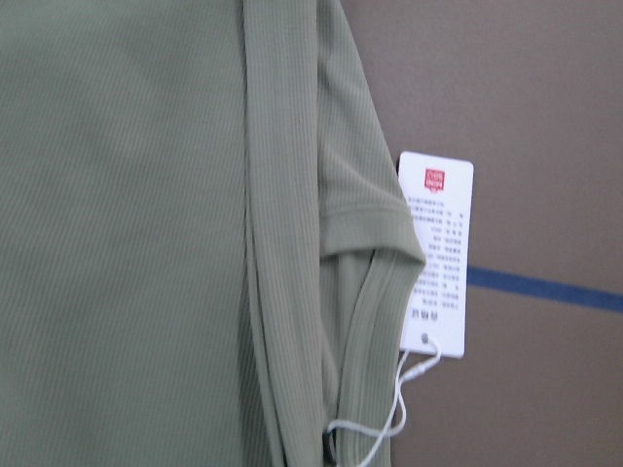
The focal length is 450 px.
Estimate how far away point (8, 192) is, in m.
0.202
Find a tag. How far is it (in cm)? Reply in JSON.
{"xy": [435, 184], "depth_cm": 23.9}
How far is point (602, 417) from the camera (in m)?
0.223
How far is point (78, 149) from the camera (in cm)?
21.1
